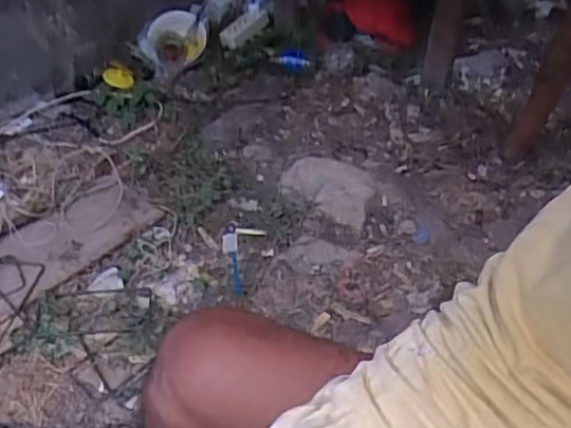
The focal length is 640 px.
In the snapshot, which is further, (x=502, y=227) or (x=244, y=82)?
(x=244, y=82)

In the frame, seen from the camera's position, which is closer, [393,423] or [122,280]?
[393,423]

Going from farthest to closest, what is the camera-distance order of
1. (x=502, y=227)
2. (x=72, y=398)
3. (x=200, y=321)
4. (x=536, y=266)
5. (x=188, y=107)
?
(x=188, y=107)
(x=502, y=227)
(x=72, y=398)
(x=200, y=321)
(x=536, y=266)

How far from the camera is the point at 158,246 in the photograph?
1.182 metres

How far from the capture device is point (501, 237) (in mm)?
1249

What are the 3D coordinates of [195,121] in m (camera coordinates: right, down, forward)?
(-0.203, -0.209, 1.443)

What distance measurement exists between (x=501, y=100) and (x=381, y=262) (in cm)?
74.6

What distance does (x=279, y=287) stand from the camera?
3.707 feet

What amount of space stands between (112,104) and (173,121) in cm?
15.4

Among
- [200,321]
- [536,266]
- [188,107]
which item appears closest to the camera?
[536,266]

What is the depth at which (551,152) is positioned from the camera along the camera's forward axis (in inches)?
58.61

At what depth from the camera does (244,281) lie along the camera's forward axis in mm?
1136

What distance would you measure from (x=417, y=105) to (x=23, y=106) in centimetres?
96.0

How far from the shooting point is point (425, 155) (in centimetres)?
146.7

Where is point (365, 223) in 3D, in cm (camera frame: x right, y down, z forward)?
(15.4, 1.8, 124.0)

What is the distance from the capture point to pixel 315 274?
1162mm

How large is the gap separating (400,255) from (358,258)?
8.3cm

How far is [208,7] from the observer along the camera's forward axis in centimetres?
184.0

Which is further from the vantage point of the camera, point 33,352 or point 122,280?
point 122,280

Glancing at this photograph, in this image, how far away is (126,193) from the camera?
1281 millimetres

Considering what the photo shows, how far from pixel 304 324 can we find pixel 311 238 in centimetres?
18.7

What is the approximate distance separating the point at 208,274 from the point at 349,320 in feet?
0.869

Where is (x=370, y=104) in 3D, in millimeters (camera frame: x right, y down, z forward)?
(216, -279, 1636)
